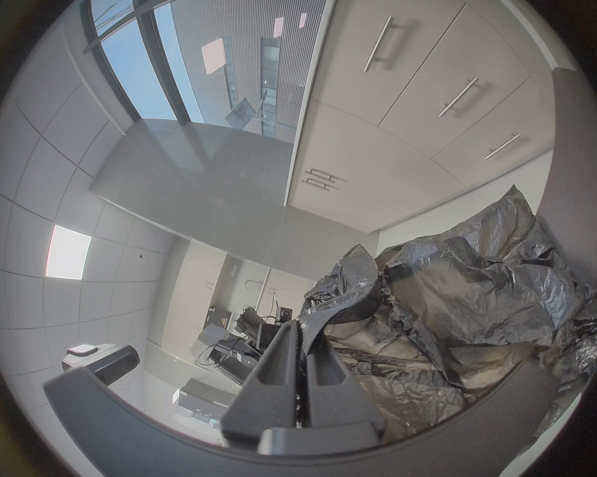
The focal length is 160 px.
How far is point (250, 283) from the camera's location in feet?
8.275

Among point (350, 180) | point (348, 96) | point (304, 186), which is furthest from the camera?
point (304, 186)

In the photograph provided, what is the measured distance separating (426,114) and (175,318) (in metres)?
3.329

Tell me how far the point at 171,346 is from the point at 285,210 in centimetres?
298.3

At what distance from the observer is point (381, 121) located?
1.210 feet

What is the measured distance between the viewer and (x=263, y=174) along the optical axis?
112.5 centimetres

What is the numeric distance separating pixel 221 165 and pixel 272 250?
29.77 inches

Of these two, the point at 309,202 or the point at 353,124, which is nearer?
the point at 353,124

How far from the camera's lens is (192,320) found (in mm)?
2116

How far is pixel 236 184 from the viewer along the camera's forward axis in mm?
1082

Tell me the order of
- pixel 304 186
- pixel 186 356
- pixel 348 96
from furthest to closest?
pixel 186 356
pixel 304 186
pixel 348 96

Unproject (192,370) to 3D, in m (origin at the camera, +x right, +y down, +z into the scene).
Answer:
(-1.843, 2.260, 2.003)

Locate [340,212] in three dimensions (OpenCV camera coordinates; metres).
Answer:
(0.267, -0.169, 0.988)

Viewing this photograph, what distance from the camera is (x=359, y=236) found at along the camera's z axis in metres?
1.146

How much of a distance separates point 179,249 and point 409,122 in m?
3.150

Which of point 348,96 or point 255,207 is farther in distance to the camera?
point 255,207

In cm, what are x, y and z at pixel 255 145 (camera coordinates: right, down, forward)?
(-34.4, -74.8, 116.1)

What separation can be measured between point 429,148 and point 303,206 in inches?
31.52

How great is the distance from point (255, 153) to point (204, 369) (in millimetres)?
3268

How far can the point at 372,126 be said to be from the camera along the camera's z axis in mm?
397

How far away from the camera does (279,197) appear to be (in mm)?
1115

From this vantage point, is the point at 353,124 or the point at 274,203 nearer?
the point at 353,124

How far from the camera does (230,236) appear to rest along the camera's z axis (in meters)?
1.015
